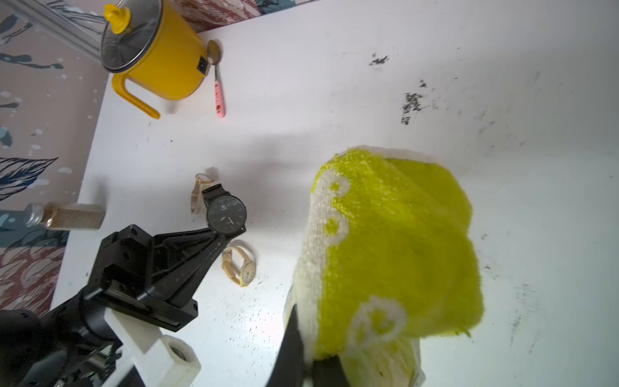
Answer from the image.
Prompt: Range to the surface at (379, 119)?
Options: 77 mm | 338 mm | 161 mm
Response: 338 mm

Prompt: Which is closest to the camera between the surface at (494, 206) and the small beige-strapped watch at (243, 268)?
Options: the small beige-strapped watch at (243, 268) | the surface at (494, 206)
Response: the surface at (494, 206)

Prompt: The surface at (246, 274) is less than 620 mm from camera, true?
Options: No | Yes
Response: Yes

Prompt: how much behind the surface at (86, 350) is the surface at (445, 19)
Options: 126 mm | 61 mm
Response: 126 mm

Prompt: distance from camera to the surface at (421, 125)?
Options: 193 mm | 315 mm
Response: 315 mm

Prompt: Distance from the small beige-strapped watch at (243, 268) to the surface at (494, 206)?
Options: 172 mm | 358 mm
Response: 358 mm

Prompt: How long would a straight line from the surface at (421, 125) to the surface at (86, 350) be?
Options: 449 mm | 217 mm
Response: 449 mm

